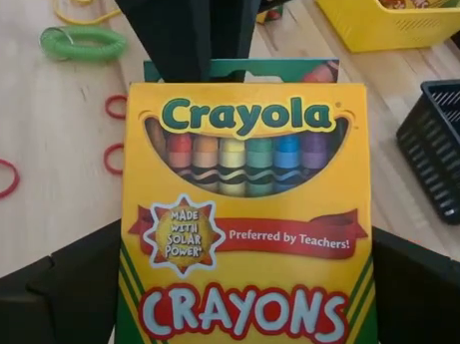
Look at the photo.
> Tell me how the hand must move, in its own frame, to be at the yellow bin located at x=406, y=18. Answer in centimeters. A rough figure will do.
16 right, 9 up and 22 forward
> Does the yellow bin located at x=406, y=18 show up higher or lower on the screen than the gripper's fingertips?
higher
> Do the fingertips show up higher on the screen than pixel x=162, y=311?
yes
